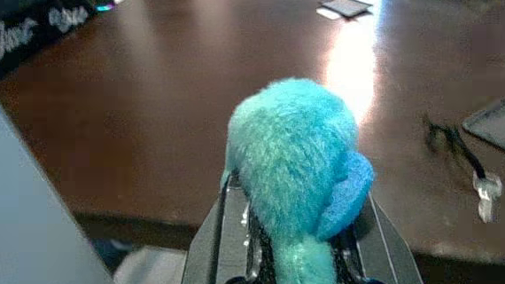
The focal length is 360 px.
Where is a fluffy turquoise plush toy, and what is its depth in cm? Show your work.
Pixel: (305, 177)
Opposite edges: (262, 225), (370, 185)
Apparent size = √((370 - 262)² + (225 - 185)²) = 115 px
Actual size ≈ 2.4 cm
Distance = focal length · actual size / apparent size = 360 · 2.4 / 115 = 7.5 cm
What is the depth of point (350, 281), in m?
0.068
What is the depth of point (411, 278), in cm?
6.6
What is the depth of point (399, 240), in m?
0.073
